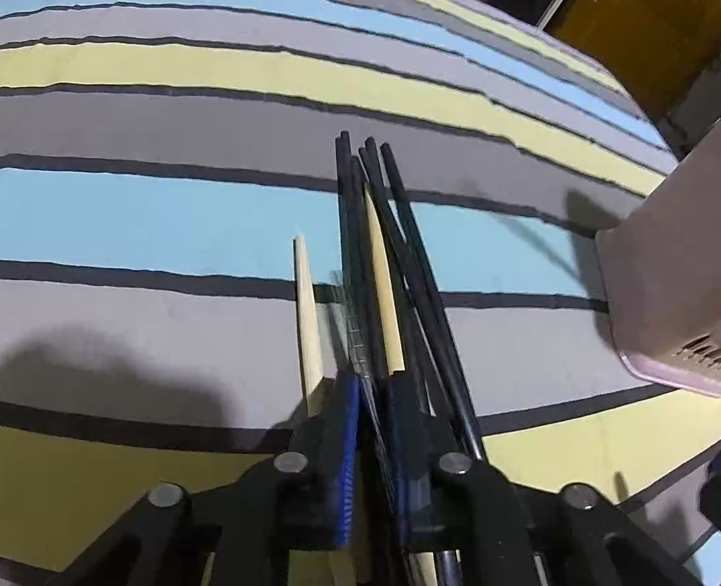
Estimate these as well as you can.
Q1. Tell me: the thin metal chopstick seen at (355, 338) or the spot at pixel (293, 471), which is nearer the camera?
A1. the spot at pixel (293, 471)

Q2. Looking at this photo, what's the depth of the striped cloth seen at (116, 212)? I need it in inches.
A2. about 5.2 inches

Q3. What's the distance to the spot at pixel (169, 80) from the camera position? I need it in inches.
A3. about 6.7 inches

